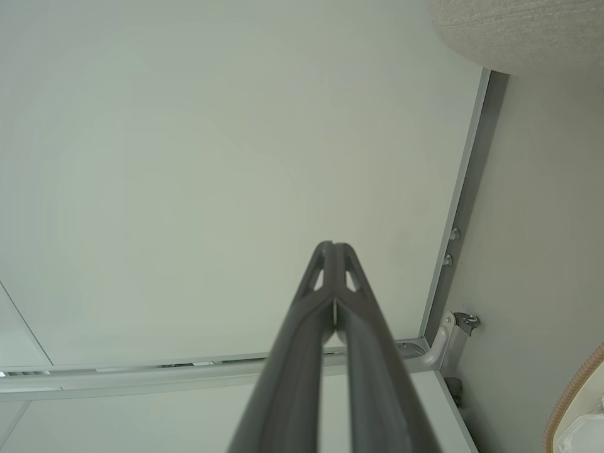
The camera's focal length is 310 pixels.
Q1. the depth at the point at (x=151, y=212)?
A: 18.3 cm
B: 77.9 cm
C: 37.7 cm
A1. B

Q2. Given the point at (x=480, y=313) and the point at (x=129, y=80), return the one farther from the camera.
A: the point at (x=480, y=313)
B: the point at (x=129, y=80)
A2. A

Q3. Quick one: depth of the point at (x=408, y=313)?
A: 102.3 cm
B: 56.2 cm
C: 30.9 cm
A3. A

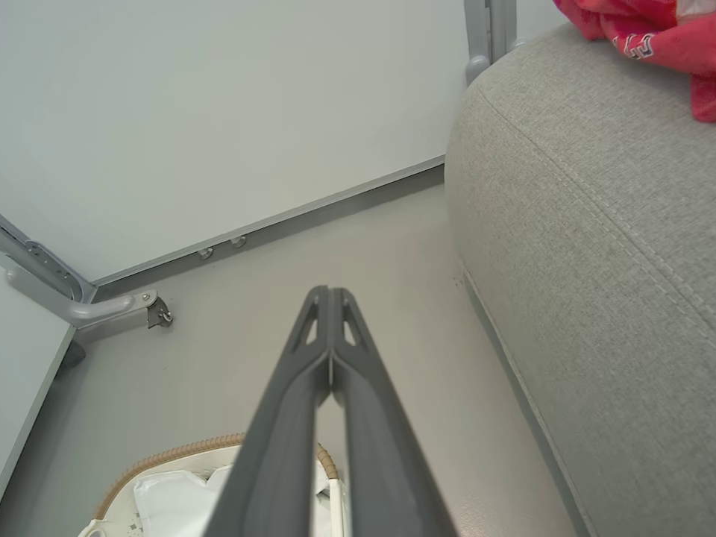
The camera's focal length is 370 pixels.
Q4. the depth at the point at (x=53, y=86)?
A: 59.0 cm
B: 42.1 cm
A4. A

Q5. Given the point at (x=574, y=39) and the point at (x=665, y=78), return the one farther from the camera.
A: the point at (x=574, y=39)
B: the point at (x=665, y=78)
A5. A

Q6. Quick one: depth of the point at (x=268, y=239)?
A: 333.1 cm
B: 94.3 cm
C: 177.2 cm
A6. B

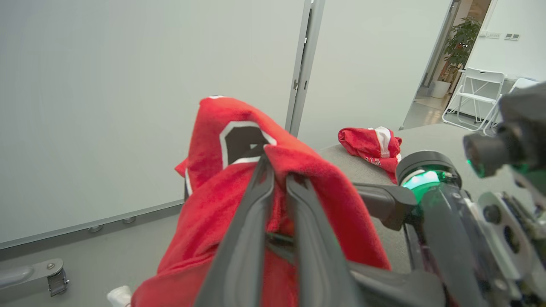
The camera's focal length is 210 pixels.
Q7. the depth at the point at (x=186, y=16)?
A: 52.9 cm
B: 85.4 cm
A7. A

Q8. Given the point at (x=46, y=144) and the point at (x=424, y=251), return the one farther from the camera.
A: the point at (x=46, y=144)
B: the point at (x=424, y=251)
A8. A

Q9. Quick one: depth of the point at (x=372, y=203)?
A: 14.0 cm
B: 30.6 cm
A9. A

